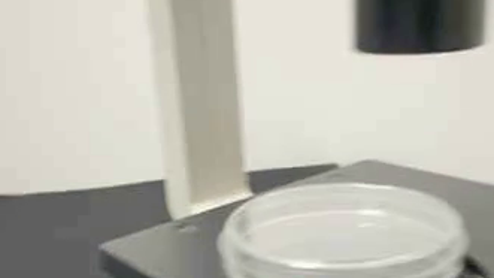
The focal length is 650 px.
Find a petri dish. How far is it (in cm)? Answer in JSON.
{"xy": [370, 245], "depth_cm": 23.8}
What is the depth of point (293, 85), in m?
0.69
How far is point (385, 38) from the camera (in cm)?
21.6
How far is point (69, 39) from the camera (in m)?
0.79
